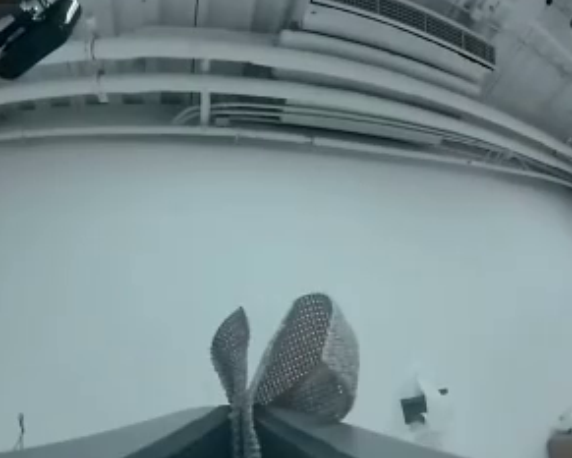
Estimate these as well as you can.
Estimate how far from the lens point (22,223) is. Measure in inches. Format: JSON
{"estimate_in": 39.3}
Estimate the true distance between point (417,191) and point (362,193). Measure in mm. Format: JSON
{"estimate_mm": 471}
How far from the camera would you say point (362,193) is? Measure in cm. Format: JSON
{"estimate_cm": 174.2}
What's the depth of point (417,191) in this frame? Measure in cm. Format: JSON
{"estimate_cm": 193.8}
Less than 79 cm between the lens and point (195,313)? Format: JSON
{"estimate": false}
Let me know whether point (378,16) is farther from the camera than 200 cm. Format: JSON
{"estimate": false}
